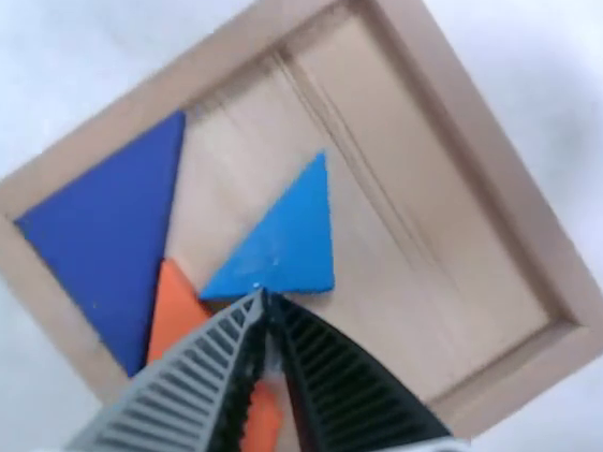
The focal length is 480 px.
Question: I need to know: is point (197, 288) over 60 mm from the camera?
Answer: Yep.

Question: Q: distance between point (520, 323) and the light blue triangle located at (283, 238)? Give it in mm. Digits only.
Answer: 71

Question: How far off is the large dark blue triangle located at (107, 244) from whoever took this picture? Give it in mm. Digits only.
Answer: 127

